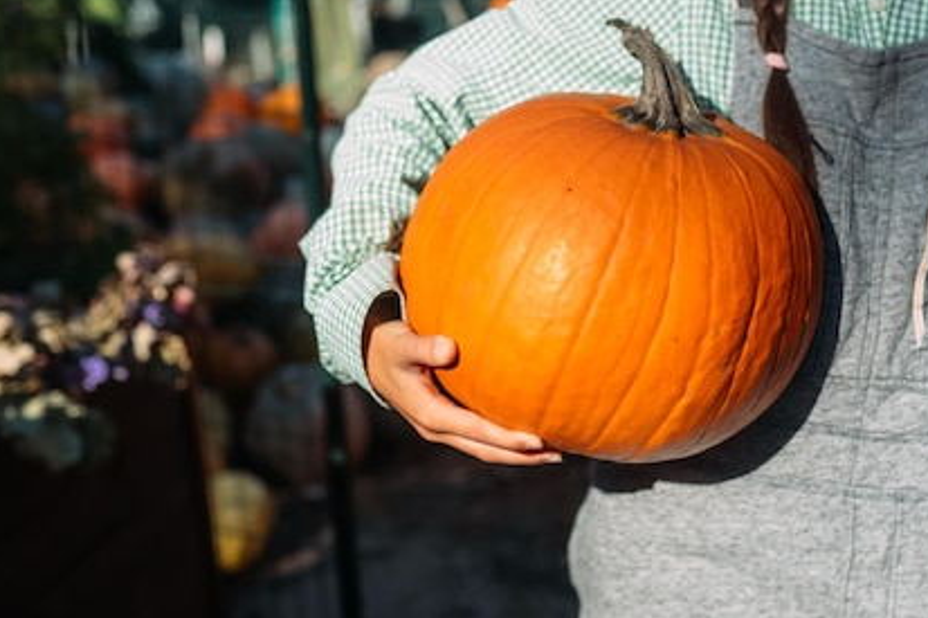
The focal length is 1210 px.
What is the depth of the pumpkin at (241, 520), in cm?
396.3
